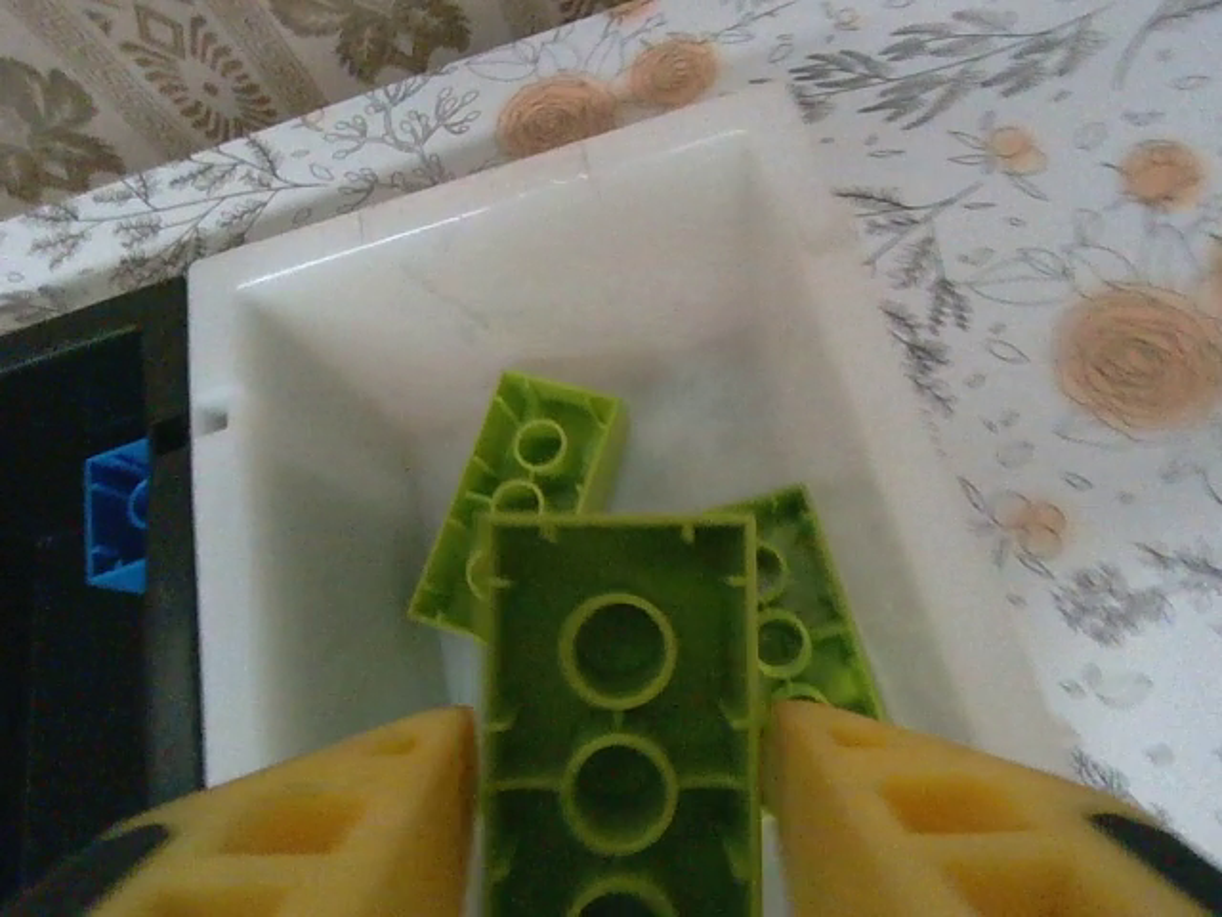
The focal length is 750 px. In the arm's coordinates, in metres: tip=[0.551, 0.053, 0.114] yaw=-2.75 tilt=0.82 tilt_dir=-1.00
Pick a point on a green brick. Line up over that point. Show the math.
Green brick: pixel (615, 648)
Spot straight below the gripper: (626, 742)
Error right in the image ≈ 0.000 m
Error up in the image ≈ 0.011 m
Image right, in the arm's axes = (cos(yaw), sin(yaw)) = (cos(-2.75), sin(-2.75)) = (-0.924, -0.382)
Image up, in the arm's axes = (-sin(yaw), cos(yaw)) = (0.382, -0.924)
Move = error right * image right + error up * image up = 0.000 * (-0.924, -0.382) + 0.011 * (0.382, -0.924) = (0.004, -0.010) m
Goal = tip + move = (0.551, 0.053) + (0.004, -0.010) = (0.555, 0.043) m
Distance to move = sqrt(0.004^2 + (-0.010)^2) = 0.011 m
Lined up already (within 0.02 m)? 0.011 < 0.02, so yes
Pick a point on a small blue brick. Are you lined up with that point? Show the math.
Small blue brick: pixel (119, 512)
Spot straight below the gripper: (626, 742)
Error right in the image ≈ -0.128 m
Error up in the image ≈ 0.053 m
Image right, in the arm's axes = (cos(yaw), sin(yaw)) = (cos(-2.75), sin(-2.75)) = (-0.924, -0.382)
Image up, in the arm's axes = (-sin(yaw), cos(yaw)) = (0.382, -0.924)
Move = error right * image right + error up * image up = -0.128 * (-0.924, -0.382) + 0.053 * (0.382, -0.924) = (0.139, 0.000) m
Goal = tip + move = (0.551, 0.053) + (0.139, 0.000) = (0.690, 0.053) m
Distance to move = sqrt(0.139^2 + 0.000^2) = 0.139 m
Lined up (within 0.02 m)? 0.139 >= 0.02, so no
